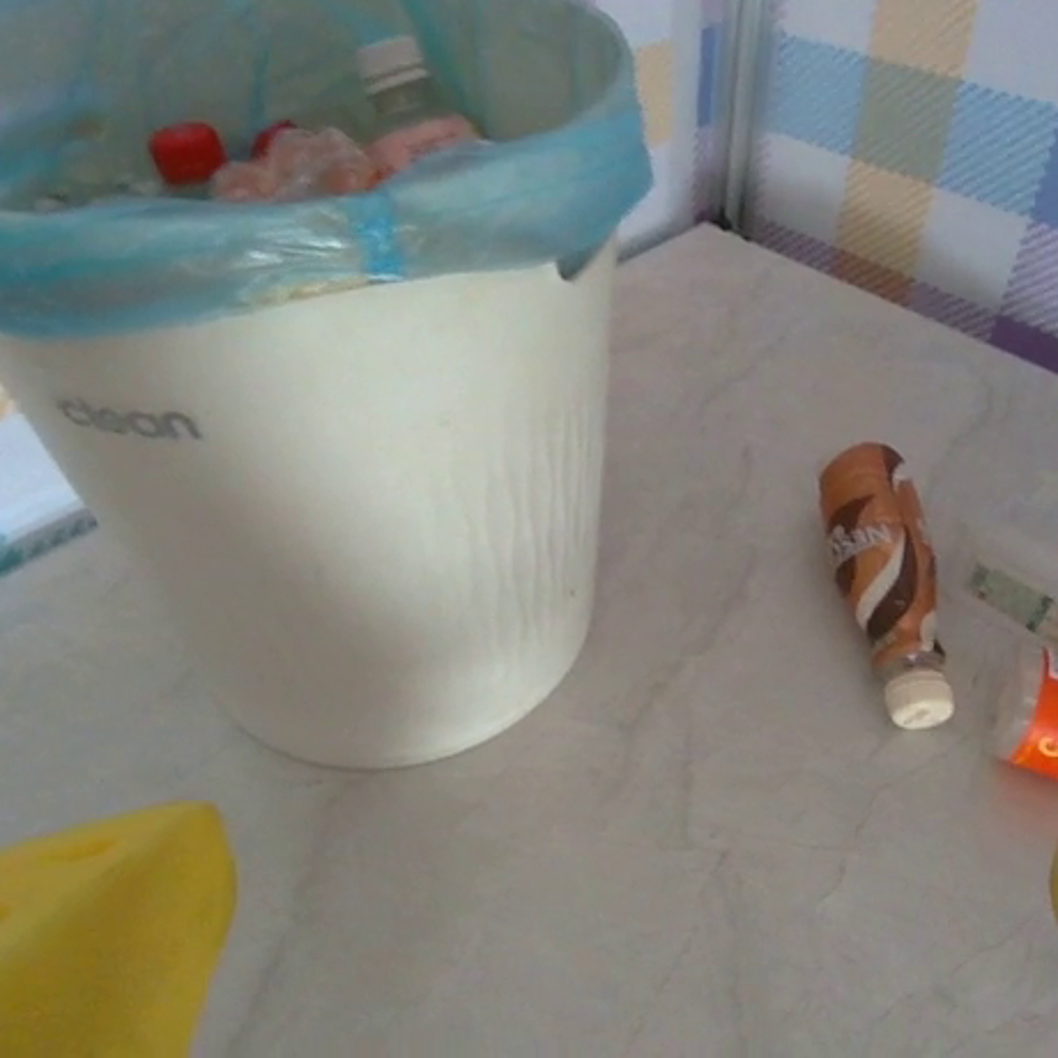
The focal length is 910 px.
> From what you can see, is the white cap at pixel (x=916, y=695) narrow enough to fit between fingers opened to 0.7 inches? Yes or no?
No.
> Does the white cap at pixel (x=916, y=695) need moving right or left to be centred horizontally in the frame?
Left.
